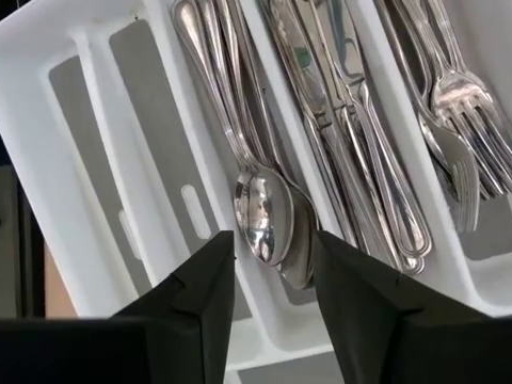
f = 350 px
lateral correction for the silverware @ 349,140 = Right.
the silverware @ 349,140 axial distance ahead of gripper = 0.113 metres.
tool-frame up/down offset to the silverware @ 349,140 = 0.011 metres up.
